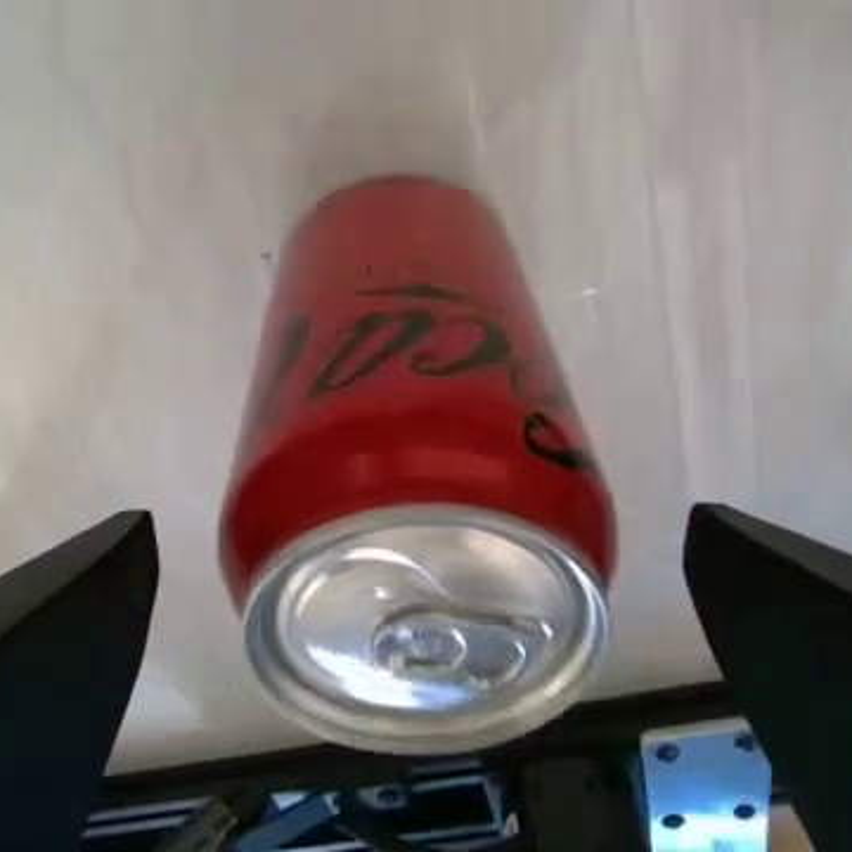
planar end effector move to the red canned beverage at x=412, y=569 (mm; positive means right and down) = (-2, 1)
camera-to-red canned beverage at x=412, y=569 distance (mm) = 107
